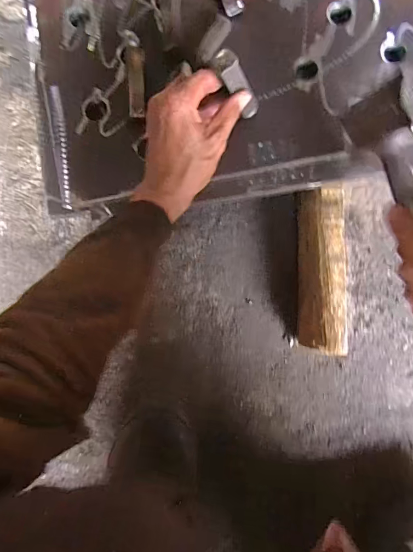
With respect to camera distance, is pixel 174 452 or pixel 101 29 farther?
pixel 174 452

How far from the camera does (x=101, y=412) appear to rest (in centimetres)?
50.6

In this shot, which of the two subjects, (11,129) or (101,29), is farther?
(11,129)

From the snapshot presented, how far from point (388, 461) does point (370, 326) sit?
0.558 ft

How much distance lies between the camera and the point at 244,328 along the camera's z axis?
20.14 inches

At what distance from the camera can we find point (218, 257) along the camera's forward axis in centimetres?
51.9

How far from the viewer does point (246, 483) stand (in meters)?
0.484

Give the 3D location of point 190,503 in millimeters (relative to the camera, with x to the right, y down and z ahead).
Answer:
(-19, 283, 468)

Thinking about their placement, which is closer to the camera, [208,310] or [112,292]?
[112,292]

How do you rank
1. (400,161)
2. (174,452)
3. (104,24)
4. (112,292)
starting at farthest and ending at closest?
1. (174,452)
2. (104,24)
3. (400,161)
4. (112,292)

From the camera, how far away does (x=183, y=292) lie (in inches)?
20.25

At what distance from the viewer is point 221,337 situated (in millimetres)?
511

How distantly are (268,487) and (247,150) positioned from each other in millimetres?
419

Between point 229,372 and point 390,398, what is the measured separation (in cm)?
21.7

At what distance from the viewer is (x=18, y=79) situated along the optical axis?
1.773ft

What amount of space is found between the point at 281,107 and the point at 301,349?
0.993 feet

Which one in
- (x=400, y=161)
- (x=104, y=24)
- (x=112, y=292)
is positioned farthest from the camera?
(x=104, y=24)

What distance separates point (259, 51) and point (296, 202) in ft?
0.611

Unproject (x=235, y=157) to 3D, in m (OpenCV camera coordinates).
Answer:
(0.032, -0.130, 0.412)

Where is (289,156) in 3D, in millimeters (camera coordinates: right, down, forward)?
(92, -132, 415)

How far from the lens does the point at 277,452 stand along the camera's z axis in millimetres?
496

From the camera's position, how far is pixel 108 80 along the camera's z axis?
422mm

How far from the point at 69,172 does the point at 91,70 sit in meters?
0.117
